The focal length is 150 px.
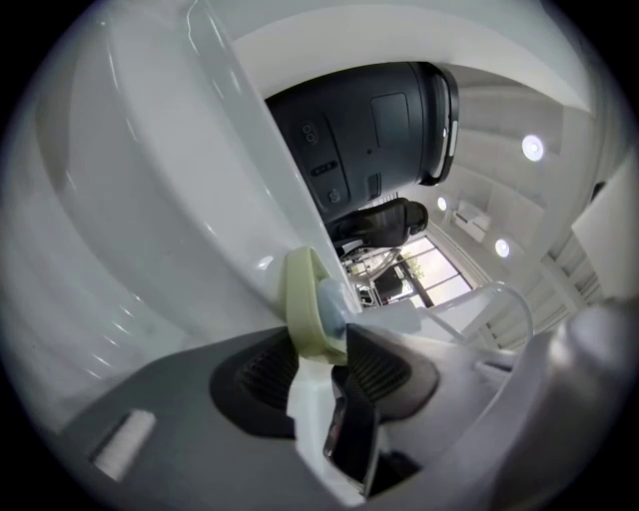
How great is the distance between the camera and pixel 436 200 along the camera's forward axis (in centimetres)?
518.8

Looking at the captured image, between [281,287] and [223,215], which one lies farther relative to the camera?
[281,287]

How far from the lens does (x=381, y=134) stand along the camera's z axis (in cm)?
36.6

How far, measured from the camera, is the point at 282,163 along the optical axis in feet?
0.36

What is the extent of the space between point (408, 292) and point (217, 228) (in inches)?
230.97

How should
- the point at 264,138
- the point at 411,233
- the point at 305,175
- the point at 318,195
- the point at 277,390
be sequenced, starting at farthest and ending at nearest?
1. the point at 411,233
2. the point at 318,195
3. the point at 305,175
4. the point at 264,138
5. the point at 277,390

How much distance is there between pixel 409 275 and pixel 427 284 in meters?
0.73

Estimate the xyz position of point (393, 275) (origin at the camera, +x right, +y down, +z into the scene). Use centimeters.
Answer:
(131.7, 40.2, 260.1)

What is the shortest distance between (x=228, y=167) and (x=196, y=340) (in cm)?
11.3

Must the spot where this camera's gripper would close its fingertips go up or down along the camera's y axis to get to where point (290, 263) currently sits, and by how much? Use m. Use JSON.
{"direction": "up", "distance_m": 0.046}

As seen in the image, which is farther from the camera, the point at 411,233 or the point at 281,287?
the point at 411,233

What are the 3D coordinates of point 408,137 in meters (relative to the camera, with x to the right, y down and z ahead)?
(0.282, -0.383, 0.377)

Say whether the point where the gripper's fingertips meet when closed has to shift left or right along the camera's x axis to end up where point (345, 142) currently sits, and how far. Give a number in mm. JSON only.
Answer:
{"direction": "right", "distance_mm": 61}

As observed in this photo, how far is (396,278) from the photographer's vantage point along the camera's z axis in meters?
2.54

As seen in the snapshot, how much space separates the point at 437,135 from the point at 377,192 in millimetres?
310

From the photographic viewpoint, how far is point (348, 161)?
42.4 cm

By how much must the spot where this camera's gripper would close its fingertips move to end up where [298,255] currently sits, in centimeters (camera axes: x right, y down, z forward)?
(-2.8, -5.3, 1.2)

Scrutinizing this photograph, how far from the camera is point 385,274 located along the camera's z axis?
2670mm

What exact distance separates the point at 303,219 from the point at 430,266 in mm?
6309

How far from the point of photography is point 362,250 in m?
1.20

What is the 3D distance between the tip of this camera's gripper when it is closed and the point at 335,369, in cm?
6.8

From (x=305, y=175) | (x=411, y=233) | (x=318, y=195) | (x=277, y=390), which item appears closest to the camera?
(x=277, y=390)

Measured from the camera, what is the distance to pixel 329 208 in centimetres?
56.0

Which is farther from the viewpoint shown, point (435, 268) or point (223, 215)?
point (435, 268)

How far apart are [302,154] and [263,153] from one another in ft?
1.15

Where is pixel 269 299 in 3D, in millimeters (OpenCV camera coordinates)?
(-33, 29, 89)

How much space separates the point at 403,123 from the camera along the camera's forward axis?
1.115ft
